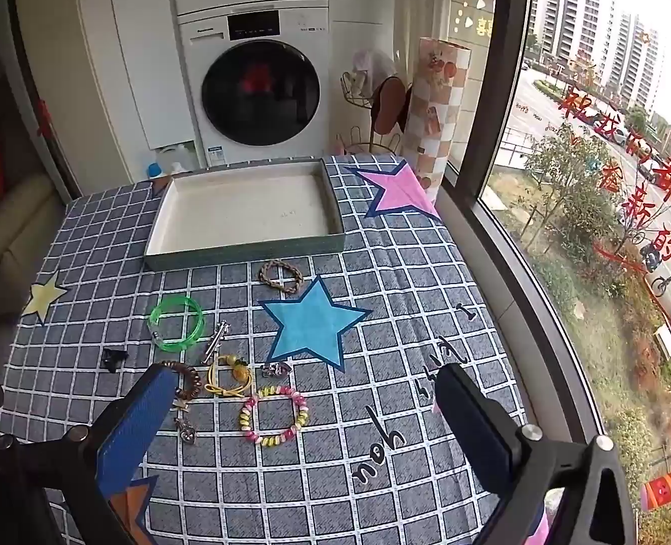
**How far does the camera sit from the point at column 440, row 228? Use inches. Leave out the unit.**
20

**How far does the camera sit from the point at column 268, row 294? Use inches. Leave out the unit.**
15

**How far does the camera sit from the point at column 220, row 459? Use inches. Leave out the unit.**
10

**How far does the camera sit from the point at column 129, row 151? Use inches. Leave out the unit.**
38

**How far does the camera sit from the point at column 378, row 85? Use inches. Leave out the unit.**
42

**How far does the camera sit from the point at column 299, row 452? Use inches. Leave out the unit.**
11

